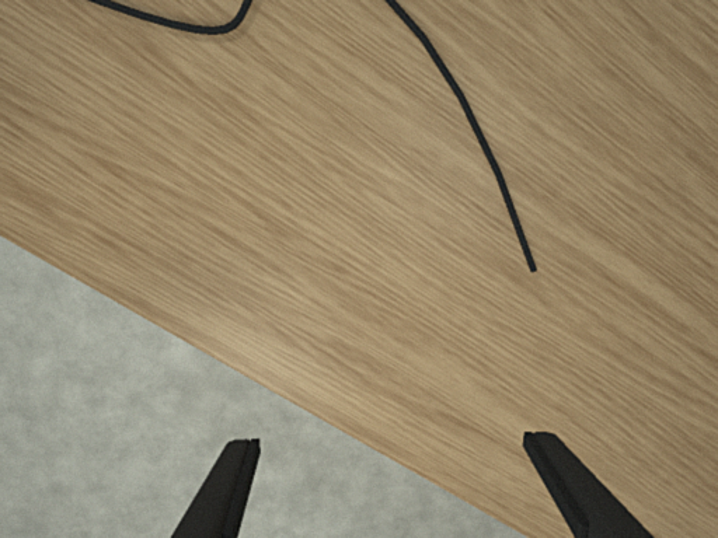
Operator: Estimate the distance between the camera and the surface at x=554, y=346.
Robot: ~37.6 cm
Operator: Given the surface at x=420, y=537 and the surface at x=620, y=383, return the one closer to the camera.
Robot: the surface at x=620, y=383
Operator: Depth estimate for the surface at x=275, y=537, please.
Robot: ~119.0 cm
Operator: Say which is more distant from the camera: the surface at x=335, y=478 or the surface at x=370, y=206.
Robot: the surface at x=335, y=478
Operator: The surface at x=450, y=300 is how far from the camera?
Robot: ~36.3 cm
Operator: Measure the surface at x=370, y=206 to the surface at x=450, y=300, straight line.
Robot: ~9.5 cm
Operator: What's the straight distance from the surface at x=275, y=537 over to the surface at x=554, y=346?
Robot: ~108.0 cm
